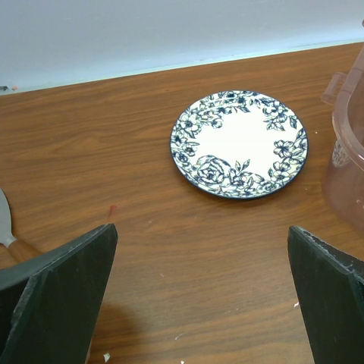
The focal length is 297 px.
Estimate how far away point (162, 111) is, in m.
0.53
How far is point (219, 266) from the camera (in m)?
0.39
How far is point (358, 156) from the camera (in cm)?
29.2
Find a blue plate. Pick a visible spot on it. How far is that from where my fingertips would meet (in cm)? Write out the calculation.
Where the fingertips would meet: at (200, 233), depth ≈ 14.8 cm
Blue plate: at (239, 143), depth ≈ 47.9 cm
Ahead = object depth - fingertip depth = 47.9 - 14.8 = 33.1 cm
Right of the fingertips ≈ 4.4 cm
Down from the fingertips ≈ -9.0 cm
Straight-line distance = √(ahead² + right² + down²) = √(33.1² + 4.4² + (-9.0)²) = 34.6 cm
